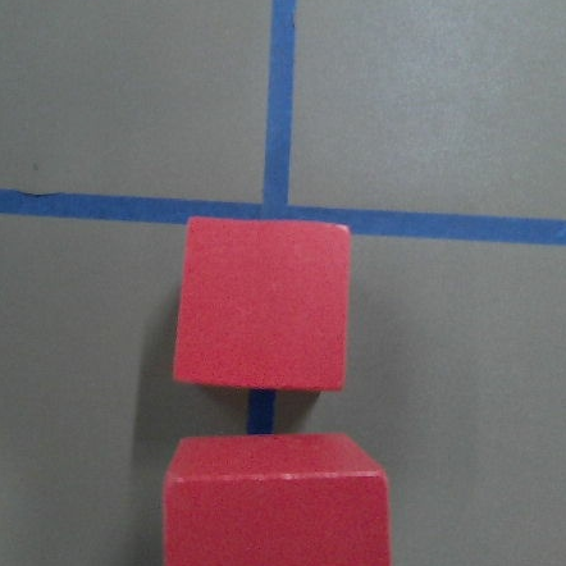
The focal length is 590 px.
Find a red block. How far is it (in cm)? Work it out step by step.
Location: (275, 517)
Edges: (164, 517), (387, 517)
Apparent span = 387 − 164 = 223 px
Actual span ≈ 4.9 cm
Depth = focal length × actual span / apparent span = 590 × 4.9 / 223 = 13.0 cm
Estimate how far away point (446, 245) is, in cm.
22.7
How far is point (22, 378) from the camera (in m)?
0.226
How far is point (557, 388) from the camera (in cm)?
21.7
